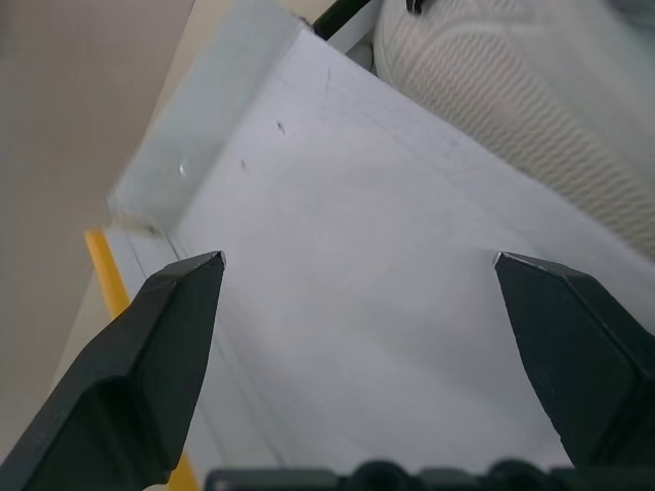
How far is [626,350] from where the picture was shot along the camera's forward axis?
62 millimetres

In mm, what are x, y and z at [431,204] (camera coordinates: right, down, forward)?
(29, -12, 112)

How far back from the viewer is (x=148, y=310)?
6.8cm

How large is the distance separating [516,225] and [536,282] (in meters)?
0.018

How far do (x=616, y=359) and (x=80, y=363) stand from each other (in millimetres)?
84

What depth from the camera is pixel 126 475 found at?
6.3 centimetres

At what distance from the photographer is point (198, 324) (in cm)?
8.2

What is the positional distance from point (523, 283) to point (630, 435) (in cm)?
3.5

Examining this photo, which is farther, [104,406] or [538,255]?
[538,255]

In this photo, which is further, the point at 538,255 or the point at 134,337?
the point at 538,255

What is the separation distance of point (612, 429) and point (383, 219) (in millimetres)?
73

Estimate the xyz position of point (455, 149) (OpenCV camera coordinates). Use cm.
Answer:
(3.5, -2.7, 11.1)

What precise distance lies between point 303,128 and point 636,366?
114mm

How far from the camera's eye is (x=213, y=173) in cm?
17.9

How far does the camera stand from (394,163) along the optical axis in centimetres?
11.8

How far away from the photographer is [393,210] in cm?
11.8

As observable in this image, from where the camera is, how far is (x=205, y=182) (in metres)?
0.181

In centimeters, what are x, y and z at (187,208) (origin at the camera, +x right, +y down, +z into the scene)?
(-6.4, -1.8, 18.4)

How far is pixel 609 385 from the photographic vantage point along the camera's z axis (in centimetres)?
6.5
